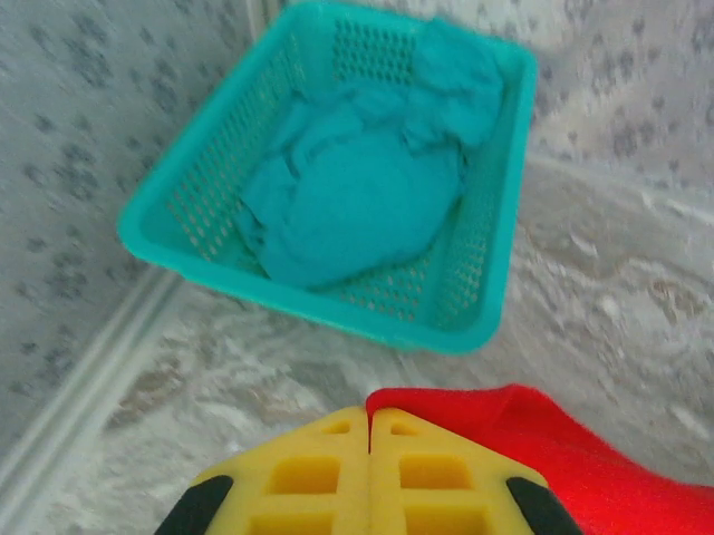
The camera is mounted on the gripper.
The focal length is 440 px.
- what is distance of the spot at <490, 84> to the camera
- 0.440 m
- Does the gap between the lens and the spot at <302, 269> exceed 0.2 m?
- yes
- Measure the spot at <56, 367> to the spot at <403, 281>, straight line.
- 0.307 m
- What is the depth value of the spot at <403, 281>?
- 0.400 m
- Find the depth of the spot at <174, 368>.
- 0.350 m
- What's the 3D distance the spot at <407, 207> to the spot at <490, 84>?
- 0.154 m
